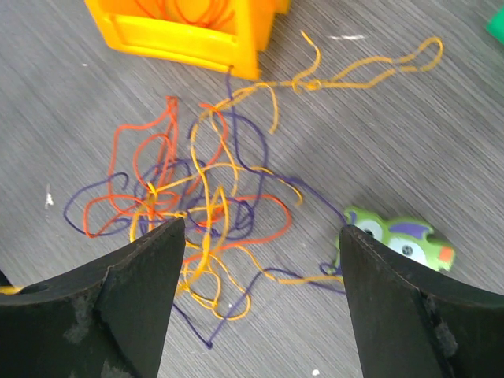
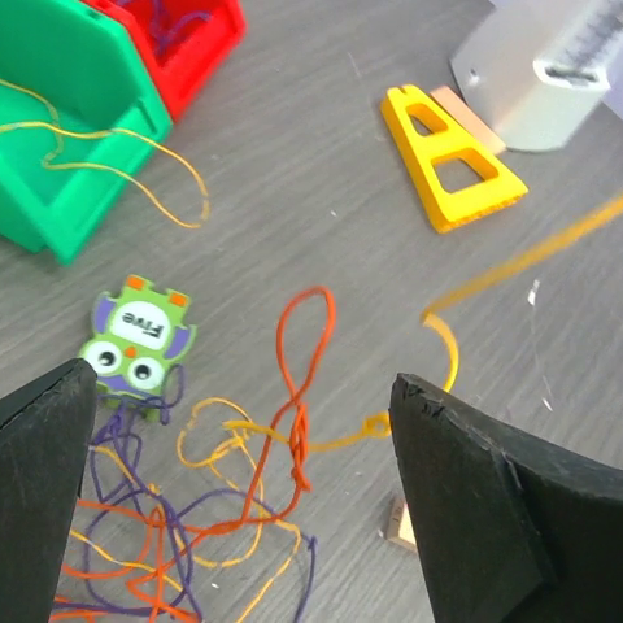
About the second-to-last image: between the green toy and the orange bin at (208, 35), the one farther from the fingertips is the orange bin.
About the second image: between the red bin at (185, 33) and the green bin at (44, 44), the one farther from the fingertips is the red bin.
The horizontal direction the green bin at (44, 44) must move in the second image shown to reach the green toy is right.
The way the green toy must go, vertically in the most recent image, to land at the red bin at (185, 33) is up.
